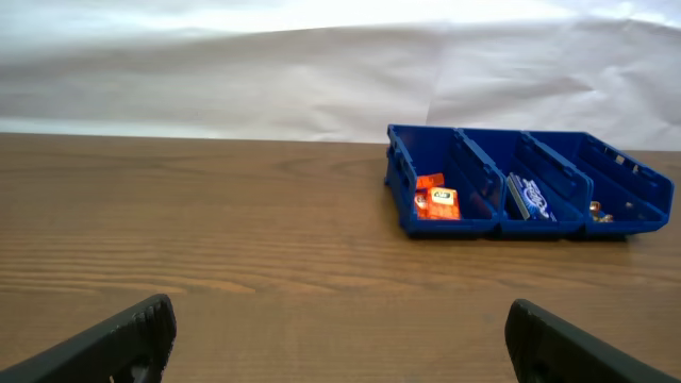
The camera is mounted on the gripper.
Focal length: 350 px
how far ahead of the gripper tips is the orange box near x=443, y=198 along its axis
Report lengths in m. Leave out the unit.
0.303
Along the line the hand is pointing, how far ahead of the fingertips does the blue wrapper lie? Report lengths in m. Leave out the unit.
0.304
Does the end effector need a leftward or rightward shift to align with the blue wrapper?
right
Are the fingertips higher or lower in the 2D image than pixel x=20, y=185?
lower
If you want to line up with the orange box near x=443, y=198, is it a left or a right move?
right
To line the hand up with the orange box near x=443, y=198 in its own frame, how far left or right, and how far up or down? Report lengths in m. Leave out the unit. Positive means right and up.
0.112, -0.117
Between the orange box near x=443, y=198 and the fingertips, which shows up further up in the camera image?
the orange box near x=443, y=198
